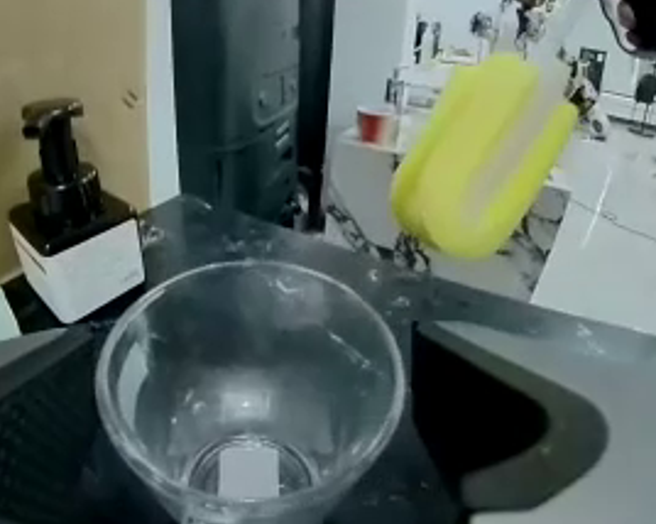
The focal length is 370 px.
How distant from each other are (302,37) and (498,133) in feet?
4.16

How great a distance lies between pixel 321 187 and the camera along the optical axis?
1.39 meters

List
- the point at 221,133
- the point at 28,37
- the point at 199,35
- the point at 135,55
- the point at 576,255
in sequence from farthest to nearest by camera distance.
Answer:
the point at 576,255 → the point at 221,133 → the point at 199,35 → the point at 135,55 → the point at 28,37

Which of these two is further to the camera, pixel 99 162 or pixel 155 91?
pixel 155 91

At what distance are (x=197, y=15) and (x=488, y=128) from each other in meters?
0.73

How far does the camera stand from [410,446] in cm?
19.4

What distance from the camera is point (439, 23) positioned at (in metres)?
4.12

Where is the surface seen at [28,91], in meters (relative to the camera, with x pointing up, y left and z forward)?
(0.096, 0.182, 0.161)

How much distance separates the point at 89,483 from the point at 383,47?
3.923 ft

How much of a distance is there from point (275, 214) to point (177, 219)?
795 mm

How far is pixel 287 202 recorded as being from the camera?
1185 mm

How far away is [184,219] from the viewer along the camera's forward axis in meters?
0.33

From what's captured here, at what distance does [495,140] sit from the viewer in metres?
0.13

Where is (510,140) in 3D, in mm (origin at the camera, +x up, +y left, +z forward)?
(41, -69, 129)

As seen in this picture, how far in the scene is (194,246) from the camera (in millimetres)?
299

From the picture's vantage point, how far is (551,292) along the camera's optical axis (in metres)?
1.74

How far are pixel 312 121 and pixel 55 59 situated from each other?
121.6 centimetres

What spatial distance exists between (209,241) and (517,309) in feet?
0.82

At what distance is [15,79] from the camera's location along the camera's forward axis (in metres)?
0.15

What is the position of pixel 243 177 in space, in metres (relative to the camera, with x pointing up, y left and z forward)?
(0.207, 0.208, 0.886)

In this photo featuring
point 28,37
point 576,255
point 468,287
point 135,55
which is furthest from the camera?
point 576,255

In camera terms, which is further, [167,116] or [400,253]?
[400,253]

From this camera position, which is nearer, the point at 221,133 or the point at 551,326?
the point at 551,326
